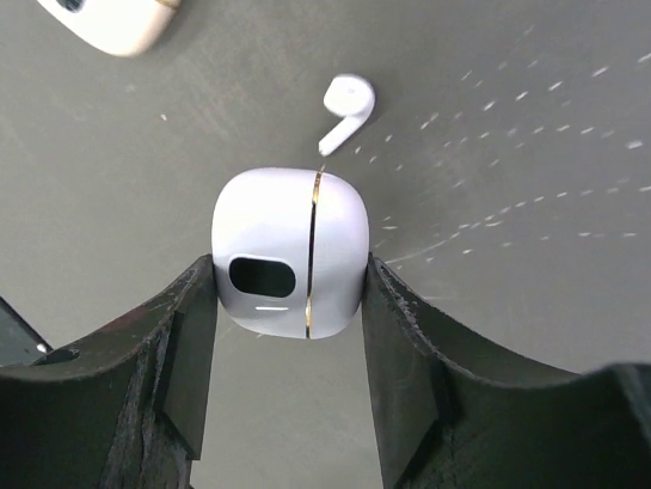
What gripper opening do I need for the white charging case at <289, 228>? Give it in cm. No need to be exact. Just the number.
4
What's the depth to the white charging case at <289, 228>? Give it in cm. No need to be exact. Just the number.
12
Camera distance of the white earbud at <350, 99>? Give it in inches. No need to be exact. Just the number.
7
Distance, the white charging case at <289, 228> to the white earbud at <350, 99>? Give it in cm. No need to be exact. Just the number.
7
